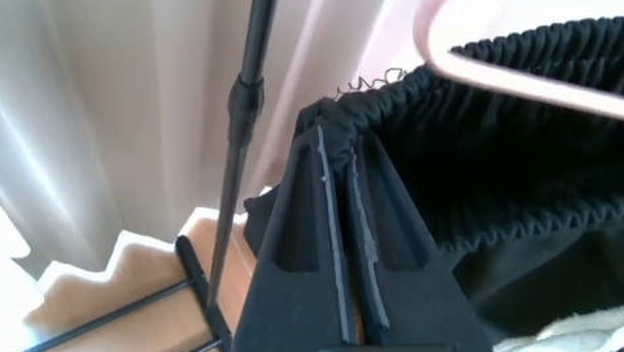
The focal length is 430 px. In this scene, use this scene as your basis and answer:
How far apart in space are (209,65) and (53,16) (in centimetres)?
23.1

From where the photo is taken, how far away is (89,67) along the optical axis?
589 mm

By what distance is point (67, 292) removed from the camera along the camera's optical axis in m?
1.06

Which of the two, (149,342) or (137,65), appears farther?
(149,342)

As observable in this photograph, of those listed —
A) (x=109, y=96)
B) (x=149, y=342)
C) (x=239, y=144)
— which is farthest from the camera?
(x=149, y=342)

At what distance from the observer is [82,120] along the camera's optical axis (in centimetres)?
67.5

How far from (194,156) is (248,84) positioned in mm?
534

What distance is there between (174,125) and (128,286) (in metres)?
0.56

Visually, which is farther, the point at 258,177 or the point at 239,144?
the point at 258,177

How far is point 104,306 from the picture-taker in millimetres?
1070

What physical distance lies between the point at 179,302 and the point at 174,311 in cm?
2.7

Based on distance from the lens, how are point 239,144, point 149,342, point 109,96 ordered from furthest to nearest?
point 149,342 → point 109,96 → point 239,144

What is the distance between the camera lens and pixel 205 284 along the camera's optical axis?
1.16m

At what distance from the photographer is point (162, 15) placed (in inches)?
22.20

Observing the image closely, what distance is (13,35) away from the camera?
0.48 metres

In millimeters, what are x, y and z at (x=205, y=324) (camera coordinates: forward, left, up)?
(1125, 280, -387)

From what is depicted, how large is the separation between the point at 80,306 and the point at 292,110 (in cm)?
71.6

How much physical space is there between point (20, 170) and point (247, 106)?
17.62 inches

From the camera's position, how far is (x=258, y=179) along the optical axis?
1147mm

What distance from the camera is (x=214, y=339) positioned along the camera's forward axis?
3.638 feet

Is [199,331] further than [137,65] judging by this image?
Yes

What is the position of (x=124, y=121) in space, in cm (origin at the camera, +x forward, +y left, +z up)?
(71.6, 31.9, 9.2)

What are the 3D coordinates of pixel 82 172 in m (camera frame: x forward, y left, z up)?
(0.765, 0.416, 0.007)
